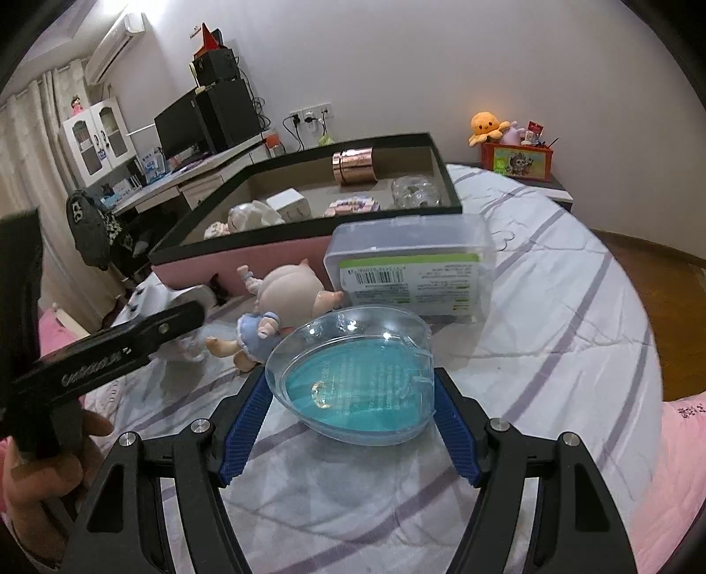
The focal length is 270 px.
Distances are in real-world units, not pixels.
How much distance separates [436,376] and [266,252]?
0.140 m

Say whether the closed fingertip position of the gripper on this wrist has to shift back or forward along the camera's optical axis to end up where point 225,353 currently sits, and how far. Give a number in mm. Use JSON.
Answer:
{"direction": "forward", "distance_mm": 25}

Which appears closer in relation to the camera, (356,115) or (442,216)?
(442,216)

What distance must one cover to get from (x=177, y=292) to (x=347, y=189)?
24.8cm

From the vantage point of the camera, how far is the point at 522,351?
12.7cm

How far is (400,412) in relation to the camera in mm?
96

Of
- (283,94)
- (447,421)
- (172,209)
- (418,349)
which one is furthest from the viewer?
(172,209)

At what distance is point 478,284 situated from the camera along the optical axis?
5.09 inches

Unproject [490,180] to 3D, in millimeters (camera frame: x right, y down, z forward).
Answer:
(173, -149, 275)

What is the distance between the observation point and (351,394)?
0.340 feet

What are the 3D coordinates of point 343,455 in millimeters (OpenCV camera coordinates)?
(-2, 72, 115)

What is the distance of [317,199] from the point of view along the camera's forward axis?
0.325m

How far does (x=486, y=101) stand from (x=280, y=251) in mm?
1355

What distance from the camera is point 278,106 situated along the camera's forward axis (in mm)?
1187

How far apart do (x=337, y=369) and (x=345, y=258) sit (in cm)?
5.6

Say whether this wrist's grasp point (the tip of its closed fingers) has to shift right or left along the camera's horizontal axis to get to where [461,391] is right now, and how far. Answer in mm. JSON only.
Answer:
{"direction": "right", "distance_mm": 56}

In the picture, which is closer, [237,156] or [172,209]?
[237,156]

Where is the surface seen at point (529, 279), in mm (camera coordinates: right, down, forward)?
(128, -17, 161)

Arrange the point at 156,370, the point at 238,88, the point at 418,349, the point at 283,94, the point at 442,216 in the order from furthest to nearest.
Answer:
the point at 283,94
the point at 238,88
the point at 156,370
the point at 442,216
the point at 418,349

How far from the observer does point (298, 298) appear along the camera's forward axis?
0.478 ft

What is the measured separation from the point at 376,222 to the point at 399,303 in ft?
0.154

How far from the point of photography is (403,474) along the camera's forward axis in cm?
10.2

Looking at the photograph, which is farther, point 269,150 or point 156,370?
point 269,150

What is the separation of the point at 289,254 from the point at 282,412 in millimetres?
103

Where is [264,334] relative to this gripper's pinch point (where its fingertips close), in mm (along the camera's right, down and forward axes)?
(-45, -20, 8)

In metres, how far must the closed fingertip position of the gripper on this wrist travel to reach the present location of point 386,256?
0.062

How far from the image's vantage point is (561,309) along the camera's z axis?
13.7 cm
